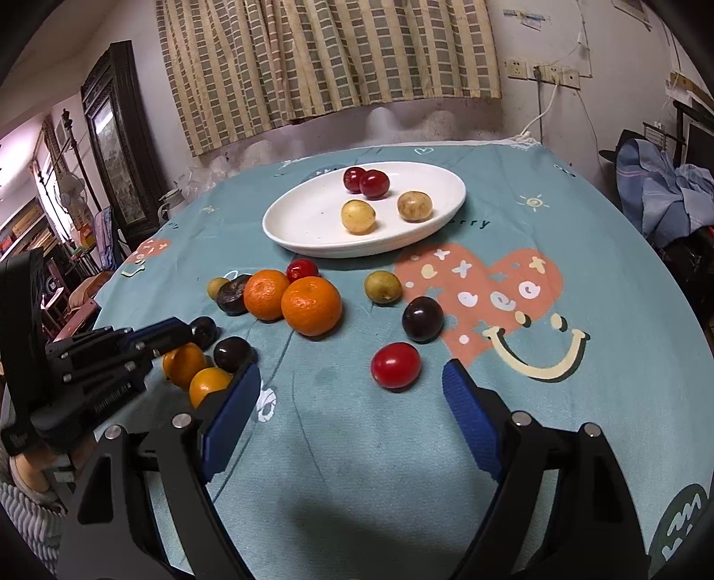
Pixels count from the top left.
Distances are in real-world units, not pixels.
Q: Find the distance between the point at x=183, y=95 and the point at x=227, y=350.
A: About 149.9 centimetres
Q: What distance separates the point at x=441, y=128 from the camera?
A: About 92.6 centimetres
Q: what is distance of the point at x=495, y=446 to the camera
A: About 6.2 centimetres
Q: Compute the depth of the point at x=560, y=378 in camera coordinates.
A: About 12.7 centimetres
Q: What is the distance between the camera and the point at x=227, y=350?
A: About 18.5 centimetres
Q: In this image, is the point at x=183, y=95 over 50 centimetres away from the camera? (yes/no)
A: Yes
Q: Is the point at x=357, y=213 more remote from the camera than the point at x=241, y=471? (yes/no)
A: Yes
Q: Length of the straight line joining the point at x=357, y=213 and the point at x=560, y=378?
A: About 24.0 centimetres
